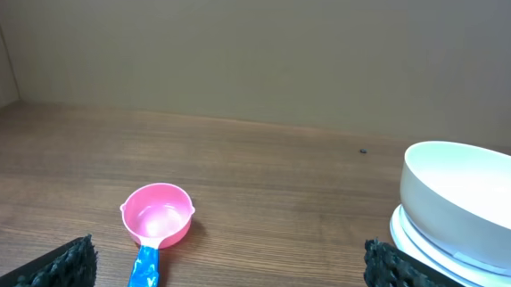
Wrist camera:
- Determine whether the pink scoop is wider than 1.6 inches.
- Yes
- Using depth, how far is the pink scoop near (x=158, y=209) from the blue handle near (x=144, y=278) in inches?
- 3.5 inches
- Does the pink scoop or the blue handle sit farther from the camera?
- The pink scoop
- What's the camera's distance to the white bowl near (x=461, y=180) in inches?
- 14.1 inches
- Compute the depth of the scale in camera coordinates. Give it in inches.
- 10.2 inches
